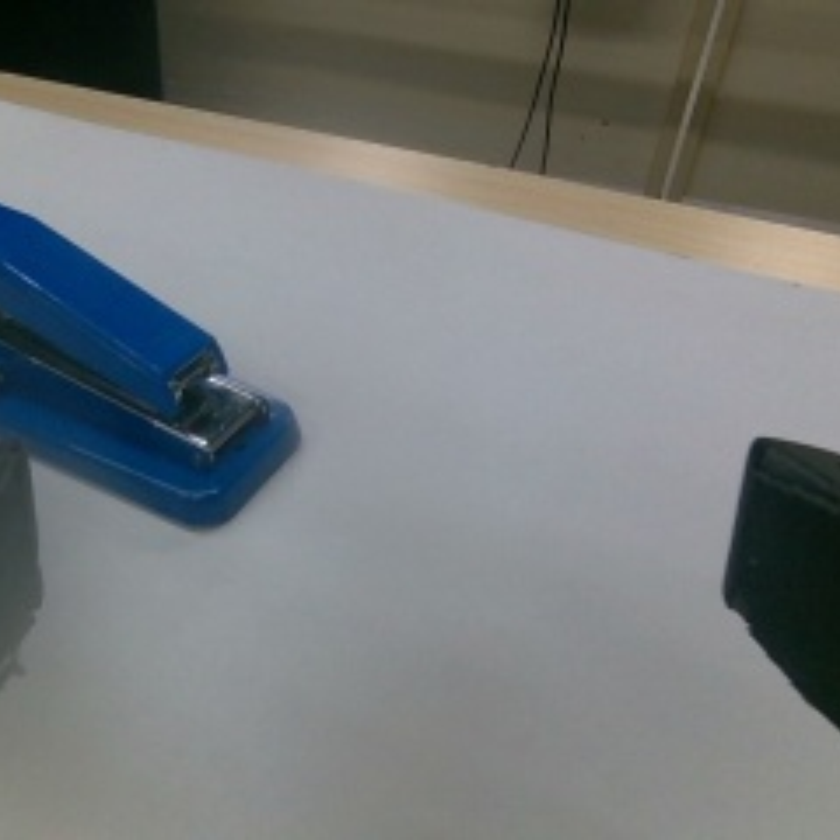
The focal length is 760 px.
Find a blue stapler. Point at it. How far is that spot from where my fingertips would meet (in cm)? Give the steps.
Where the fingertips would meet: pixel (373, 463), depth ≈ 11.2 cm
Blue stapler: pixel (54, 358), depth ≈ 22.5 cm
Ahead = object depth - fingertip depth = 22.5 - 11.2 = 11.3 cm
Right of the fingertips ≈ -8.6 cm
Down from the fingertips ≈ -2.4 cm
Total distance = sqrt(ahead^2 + right^2 + down^2) = sqrt(11.3^2 + (-8.6)^2 + (-2.4)^2) = 14.4 cm
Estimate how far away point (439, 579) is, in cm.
19.1
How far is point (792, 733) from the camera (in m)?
0.159
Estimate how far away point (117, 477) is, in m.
0.211
